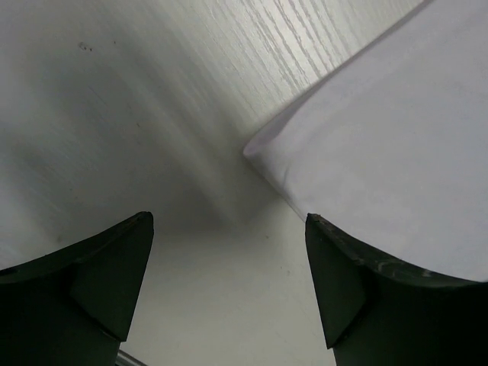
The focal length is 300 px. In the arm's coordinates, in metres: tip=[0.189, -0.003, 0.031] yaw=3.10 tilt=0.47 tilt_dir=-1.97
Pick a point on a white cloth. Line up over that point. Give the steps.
White cloth: pixel (378, 152)
Going straight down, the gripper lands at: (222, 198)
Error right in the picture ≈ 0.089 m
Error up in the picture ≈ 0.025 m
Picture right, in the arm's axes = (cos(yaw), sin(yaw)) = (cos(3.10), sin(3.10)) = (-0.999, 0.042)
Picture up, in the arm's axes = (-sin(yaw), cos(yaw)) = (-0.042, -0.999)
Move = error right × picture right + error up × picture up = 0.089 × (-0.999, 0.042) + 0.025 × (-0.042, -0.999) = (-0.090, -0.021) m
New position = tip + move = (0.189, -0.003) + (-0.090, -0.021) = (0.099, -0.024) m
Distance to move = √((-0.090)² + (-0.021)²) = 0.092 m
Lined up before the move (within 0.02 m)? 0.092 ≥ 0.02, so no
